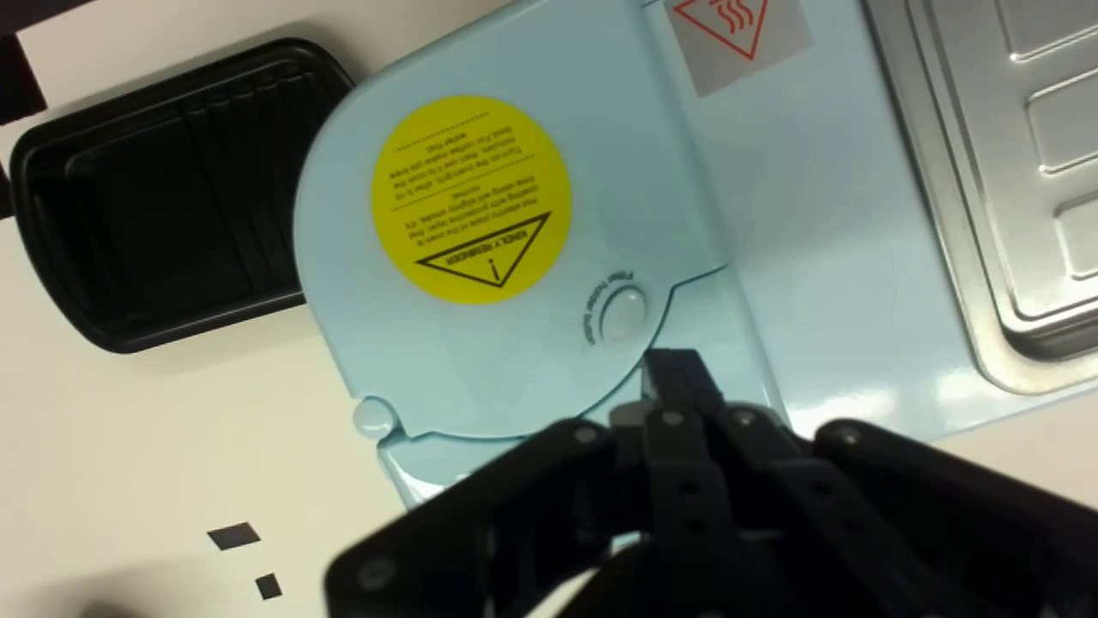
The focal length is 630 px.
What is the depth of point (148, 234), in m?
0.439
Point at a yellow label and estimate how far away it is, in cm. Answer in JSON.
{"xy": [470, 196], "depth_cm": 19.8}
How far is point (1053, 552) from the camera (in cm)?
9.2
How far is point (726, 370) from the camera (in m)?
0.202
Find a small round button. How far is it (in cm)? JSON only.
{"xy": [627, 307], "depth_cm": 19.8}
